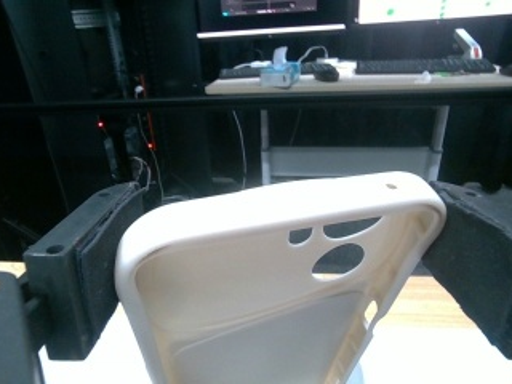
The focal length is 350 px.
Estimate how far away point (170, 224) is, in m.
0.074
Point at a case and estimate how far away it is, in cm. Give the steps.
Position in the image: (244, 319)
Opposite edges: (121, 299), (409, 273)
Span in the image = sqrt((409 - 121)^2 + (299 - 273)^2) = 289 px
Physical span: about 7.5 cm
Distance from the camera = focal length * physical span / span in the image = 350 * 7.5 / 289 = 9.1 cm
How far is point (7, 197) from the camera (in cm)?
138.0
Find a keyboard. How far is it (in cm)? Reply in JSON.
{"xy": [455, 64], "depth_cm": 118.3}
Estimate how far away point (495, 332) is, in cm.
7.7
